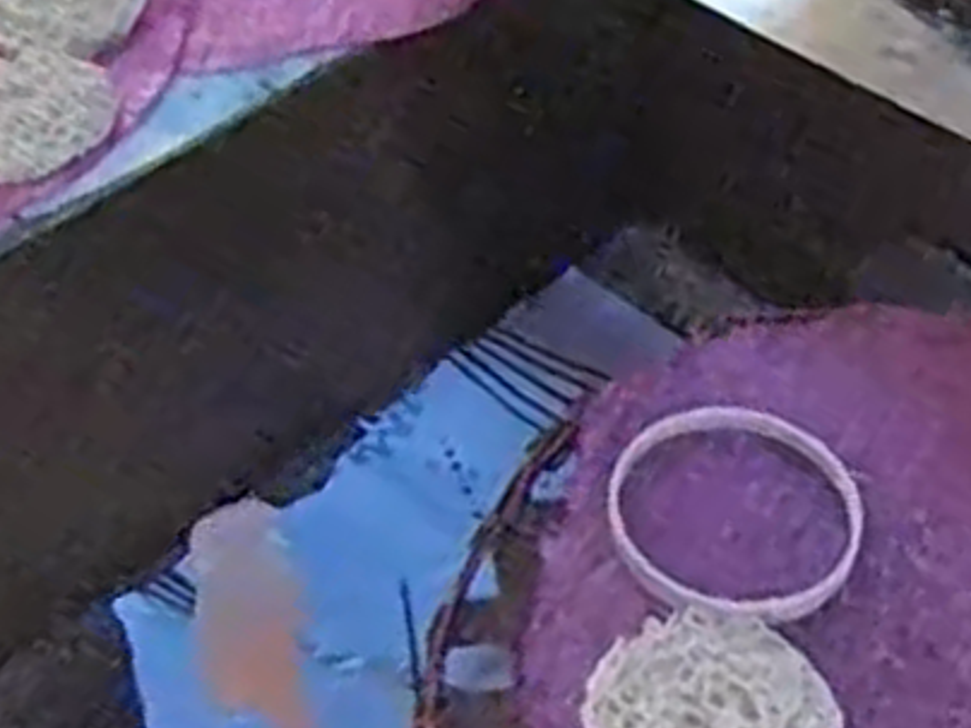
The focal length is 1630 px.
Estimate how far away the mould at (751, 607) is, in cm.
58.3
